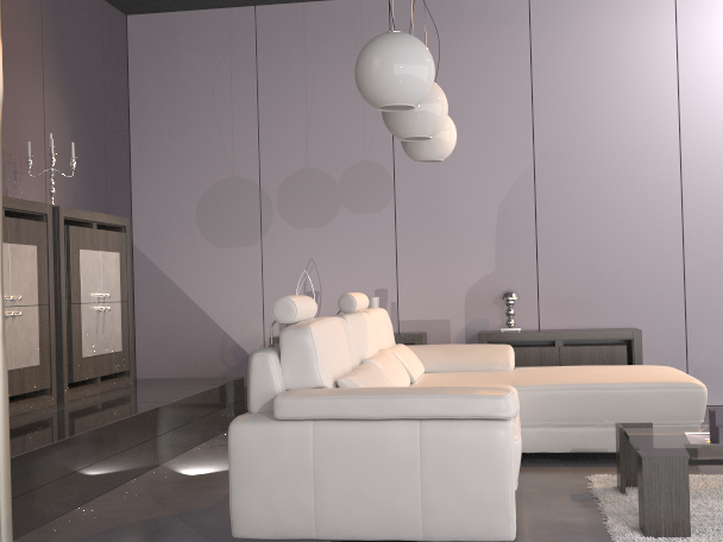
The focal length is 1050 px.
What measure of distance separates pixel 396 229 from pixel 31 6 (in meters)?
2.91

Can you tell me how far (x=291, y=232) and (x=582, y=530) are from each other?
4389mm

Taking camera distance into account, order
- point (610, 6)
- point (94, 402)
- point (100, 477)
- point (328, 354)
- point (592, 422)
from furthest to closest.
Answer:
point (610, 6) → point (94, 402) → point (592, 422) → point (100, 477) → point (328, 354)

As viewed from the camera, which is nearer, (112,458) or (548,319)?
(112,458)

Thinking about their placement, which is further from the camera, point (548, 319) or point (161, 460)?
point (548, 319)

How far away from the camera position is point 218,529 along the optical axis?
3876mm

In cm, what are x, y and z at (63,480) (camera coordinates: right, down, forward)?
(-120, 85, 422)

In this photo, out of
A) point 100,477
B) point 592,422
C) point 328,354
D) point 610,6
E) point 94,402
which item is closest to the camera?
point 328,354

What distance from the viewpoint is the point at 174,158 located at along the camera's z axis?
7886 mm

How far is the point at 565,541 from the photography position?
3583 mm

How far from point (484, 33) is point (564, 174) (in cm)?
116

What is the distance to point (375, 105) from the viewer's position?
4.00 meters

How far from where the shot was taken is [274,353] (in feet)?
12.1

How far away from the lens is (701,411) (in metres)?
5.01

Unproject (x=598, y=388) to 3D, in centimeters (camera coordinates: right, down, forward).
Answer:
(113, 56, 506)

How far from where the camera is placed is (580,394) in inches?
200

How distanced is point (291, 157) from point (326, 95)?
1.70 feet

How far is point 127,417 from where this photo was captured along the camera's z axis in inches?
195

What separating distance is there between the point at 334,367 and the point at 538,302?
12.7 feet

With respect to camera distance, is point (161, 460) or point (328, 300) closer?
point (161, 460)

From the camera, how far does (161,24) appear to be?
7911 millimetres

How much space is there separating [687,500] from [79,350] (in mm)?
3563

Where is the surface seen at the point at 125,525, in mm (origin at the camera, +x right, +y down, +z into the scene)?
(-897, 969, 3974)
